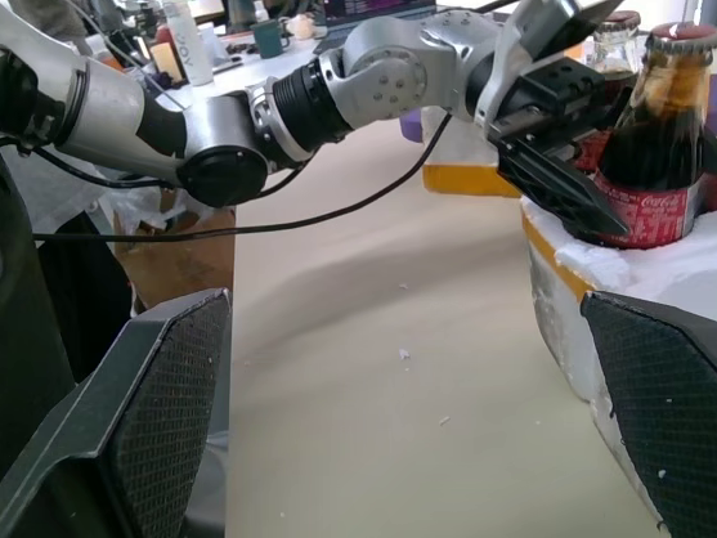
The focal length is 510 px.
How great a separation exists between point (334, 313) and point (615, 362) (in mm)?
352

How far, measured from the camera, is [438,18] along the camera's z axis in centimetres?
34.9

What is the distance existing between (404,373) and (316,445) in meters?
0.082

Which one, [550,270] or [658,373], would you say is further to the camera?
[550,270]

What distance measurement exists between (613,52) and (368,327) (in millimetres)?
256

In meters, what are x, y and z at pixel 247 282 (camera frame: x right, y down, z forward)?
(-0.110, 0.013, 0.500)

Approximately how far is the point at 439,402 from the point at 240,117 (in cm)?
24.9

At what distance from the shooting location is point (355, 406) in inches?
14.12

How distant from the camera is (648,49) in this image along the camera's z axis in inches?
9.07

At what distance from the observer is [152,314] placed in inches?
3.07

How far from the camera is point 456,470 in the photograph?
0.306m

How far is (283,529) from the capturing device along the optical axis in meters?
0.296

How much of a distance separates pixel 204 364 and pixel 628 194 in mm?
243

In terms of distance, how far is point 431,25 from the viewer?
349 mm

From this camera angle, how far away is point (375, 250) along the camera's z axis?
50.4cm

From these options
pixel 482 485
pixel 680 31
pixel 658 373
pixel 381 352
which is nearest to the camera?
pixel 658 373

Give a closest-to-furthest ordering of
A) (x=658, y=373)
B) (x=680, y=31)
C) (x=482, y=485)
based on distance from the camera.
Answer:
(x=658, y=373), (x=680, y=31), (x=482, y=485)

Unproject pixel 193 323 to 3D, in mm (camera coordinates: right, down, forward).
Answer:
(-27, 9, 81)

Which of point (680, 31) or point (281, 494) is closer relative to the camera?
point (680, 31)

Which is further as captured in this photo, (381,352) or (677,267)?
(381,352)

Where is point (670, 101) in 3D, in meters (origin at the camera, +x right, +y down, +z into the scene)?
(0.139, -0.075, 0.233)

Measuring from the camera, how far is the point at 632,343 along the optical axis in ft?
0.287

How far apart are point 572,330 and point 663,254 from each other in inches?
2.34
